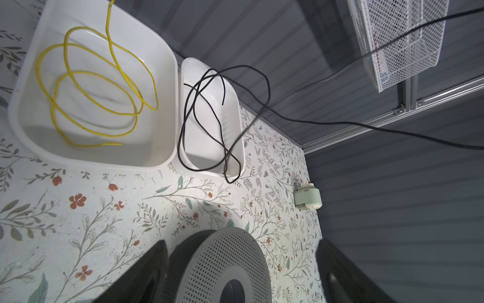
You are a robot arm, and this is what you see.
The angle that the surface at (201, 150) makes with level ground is 0 degrees.
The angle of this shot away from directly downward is 54 degrees.
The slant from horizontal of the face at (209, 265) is 1 degree.
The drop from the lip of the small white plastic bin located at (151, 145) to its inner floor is 2.4 inches.
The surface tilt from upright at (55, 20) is 12 degrees.
